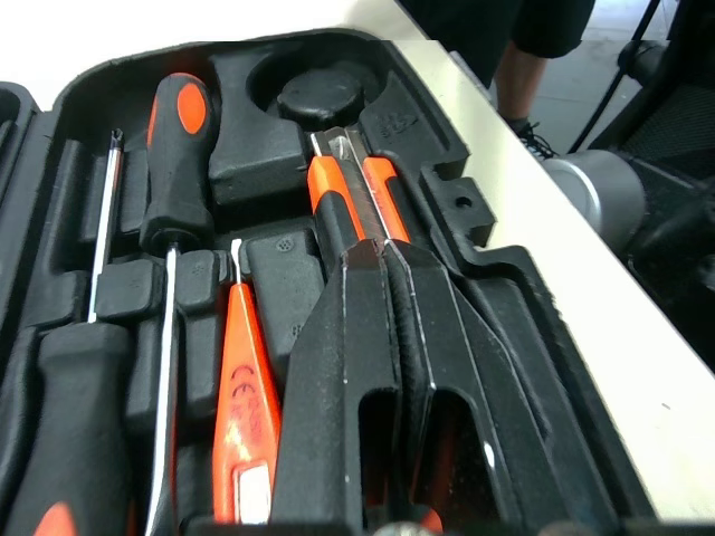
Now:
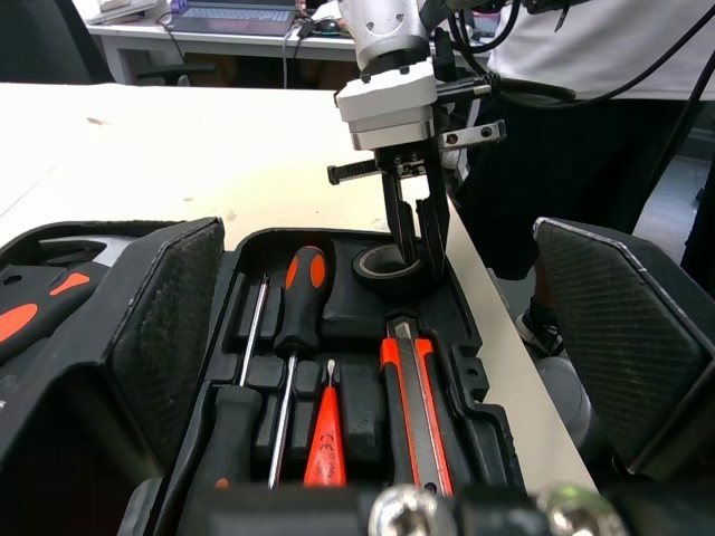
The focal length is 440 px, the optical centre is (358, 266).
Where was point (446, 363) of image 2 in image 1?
[418, 197]
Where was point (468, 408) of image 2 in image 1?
[468, 262]
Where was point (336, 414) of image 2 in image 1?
[254, 327]
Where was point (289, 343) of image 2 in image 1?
[159, 230]
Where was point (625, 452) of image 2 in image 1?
on the gripper
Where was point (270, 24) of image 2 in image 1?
out of view
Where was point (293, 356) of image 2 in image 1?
[172, 251]
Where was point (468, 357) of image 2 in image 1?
[452, 180]
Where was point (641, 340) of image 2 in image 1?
on the gripper
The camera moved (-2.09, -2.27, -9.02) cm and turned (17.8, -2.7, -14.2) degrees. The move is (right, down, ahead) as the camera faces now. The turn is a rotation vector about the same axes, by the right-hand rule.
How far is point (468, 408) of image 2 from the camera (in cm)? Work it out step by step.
Same point in image 1: (468, 262)
Lens distortion: small
Without the rotation = (468, 262) rotated by (-17.8, 2.7, 14.2) degrees = (477, 435)
Shift in y = 435 - 408 = 27 px
Pixels from centre = 435 - 266 = 169 px
Depth = (focal length * move down - pixels from centre * move ahead) / shift = (440 * (-2.27) - 169 * (-9.02)) / 27 = (-998.8 - (-1524.38)) / 27 = 525.58 / 27 = 19.5 cm
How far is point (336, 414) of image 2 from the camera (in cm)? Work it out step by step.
Same point in image 1: (254, 327)
Lens distortion: small
Without the rotation = (254, 327) rotated by (-17.8, 2.7, 14.2) degrees = (237, 446)
Shift in x = 237 - 336 = -99 px
Pixels from centre = 237 - 358 = -121 px
Depth = (focal length * move right - pixels from centre * move ahead) / shift = (440 * (-2.09) - (-121) * (-9.02)) / (-99) = (-919.6 - 1091.42) / (-99) = -2011.02 / (-99) = 20.3 cm
